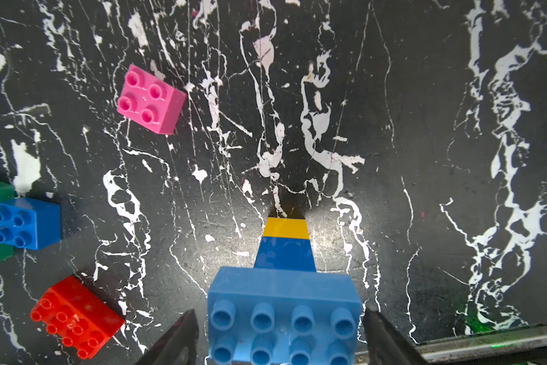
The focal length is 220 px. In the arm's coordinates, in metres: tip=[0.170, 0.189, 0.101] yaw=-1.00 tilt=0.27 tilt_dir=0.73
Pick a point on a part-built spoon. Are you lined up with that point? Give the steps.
Part-built spoon: at (285, 302)
Going straight down, the gripper lands at: (285, 320)
Offset right in the picture: about 0.001 m
Offset up in the picture: about 0.017 m
Picture right, in the arm's axes = (cos(yaw), sin(yaw)) = (cos(-1.00), sin(-1.00)) = (0.540, -0.841)
Picture up, in the arm's axes = (-sin(yaw), cos(yaw)) = (0.841, 0.540)
Move = offset right * picture right + offset up * picture up = 0.001 * (0.540, -0.841) + 0.017 * (0.841, 0.540) = (0.015, 0.008) m
New position = tip + move = (0.170, 0.189) + (0.015, 0.008) = (0.185, 0.197) m
Length of the move = sqrt(0.015^2 + 0.008^2) = 0.017 m
Lined up (within 0.02 m)? 0.017 < 0.02, so yes
